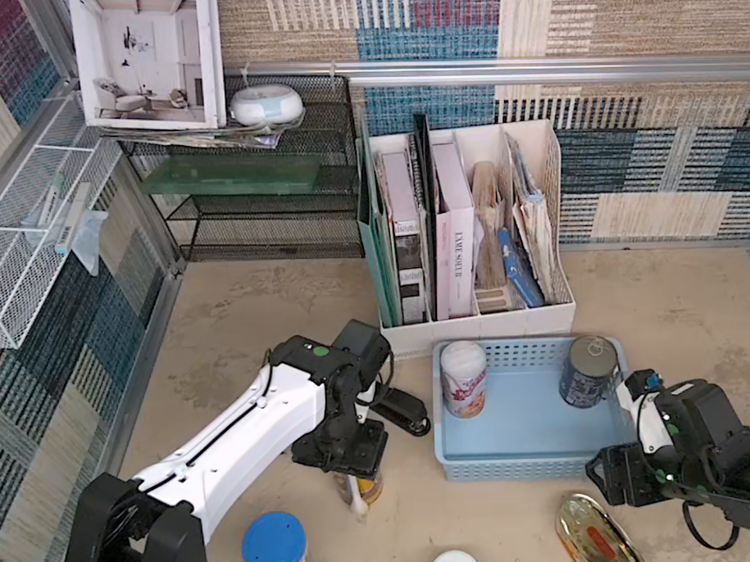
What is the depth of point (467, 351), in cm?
93.3
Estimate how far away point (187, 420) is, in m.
1.009
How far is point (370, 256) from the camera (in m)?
0.882
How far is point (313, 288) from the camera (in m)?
1.179
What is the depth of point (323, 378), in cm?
59.0
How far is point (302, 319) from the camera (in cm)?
113.9
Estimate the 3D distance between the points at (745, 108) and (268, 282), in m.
0.902
